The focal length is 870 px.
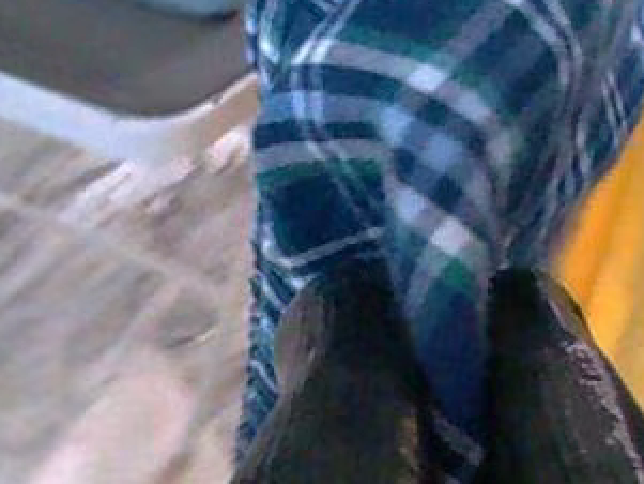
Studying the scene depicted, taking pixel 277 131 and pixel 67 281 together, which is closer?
pixel 277 131

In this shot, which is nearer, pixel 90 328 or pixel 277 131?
pixel 277 131

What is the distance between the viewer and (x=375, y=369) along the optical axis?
0.066 m

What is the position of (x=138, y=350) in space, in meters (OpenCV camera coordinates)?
(-0.232, 0.136, 1.105)

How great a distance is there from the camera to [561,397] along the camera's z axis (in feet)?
0.209

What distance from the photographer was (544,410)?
63 millimetres

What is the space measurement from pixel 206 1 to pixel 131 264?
44.2 centimetres

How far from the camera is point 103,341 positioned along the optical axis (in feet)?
3.644

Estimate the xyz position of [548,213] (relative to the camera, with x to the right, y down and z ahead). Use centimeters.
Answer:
(2.5, -0.3, 9.5)

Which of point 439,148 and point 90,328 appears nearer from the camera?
point 439,148

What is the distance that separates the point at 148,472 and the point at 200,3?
510mm

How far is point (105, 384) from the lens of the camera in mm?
1058

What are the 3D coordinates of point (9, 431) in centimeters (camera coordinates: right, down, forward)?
(-35.2, 21.4, 99.2)

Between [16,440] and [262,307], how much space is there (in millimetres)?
961

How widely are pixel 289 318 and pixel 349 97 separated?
0.072 feet

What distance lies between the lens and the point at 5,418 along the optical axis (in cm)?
100.4

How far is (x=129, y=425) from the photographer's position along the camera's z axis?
1018 millimetres

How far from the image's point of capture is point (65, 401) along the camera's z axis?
103.1cm

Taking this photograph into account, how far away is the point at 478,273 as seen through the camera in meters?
0.071

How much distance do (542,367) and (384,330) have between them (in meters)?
0.013
